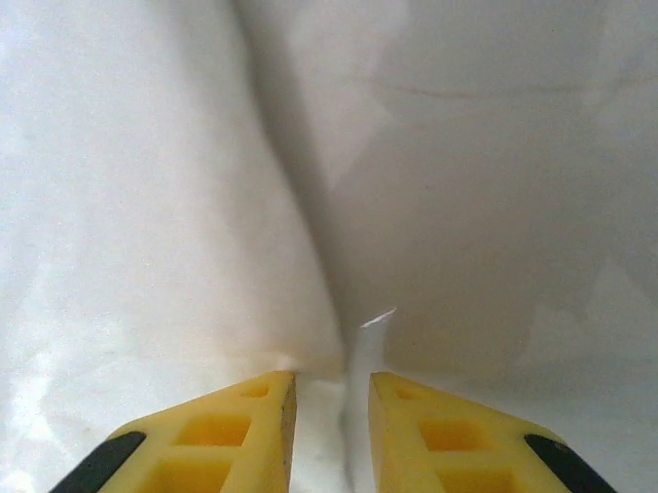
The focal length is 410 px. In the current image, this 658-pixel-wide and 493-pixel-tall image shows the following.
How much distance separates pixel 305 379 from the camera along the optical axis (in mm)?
106

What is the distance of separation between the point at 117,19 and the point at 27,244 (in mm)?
77

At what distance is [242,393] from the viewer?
78mm

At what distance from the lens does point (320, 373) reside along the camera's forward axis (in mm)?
103

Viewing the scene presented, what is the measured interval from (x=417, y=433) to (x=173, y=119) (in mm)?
76

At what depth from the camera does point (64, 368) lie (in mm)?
140

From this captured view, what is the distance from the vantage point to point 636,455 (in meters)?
0.085

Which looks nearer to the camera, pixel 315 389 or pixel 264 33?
pixel 264 33

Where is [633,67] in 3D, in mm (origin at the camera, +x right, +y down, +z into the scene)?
(43, -25, 56)

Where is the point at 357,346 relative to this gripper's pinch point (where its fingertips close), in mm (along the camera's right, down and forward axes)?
(6, -10, 1)

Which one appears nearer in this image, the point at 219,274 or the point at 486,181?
the point at 486,181

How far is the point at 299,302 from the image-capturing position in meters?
0.095

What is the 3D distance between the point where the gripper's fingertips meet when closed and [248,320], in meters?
0.028

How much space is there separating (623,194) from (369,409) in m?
0.068

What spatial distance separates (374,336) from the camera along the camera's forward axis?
3.64 inches

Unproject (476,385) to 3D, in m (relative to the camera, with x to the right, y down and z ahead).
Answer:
(0.033, 0.031, 0.090)

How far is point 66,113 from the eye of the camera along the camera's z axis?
9.1 cm

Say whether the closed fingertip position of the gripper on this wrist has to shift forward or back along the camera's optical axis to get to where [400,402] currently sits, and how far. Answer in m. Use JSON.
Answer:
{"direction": "back", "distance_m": 0.019}

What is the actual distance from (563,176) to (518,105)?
14 mm

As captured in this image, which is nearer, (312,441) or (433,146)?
(433,146)

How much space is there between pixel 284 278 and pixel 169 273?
0.033 meters

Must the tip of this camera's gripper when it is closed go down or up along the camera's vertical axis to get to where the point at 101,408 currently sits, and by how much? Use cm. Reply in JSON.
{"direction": "down", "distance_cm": 2.6}

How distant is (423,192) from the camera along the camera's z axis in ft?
0.242

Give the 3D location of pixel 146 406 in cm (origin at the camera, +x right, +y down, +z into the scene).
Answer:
(-6.2, 5.5, 13.8)

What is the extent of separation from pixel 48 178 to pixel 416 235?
9.3cm
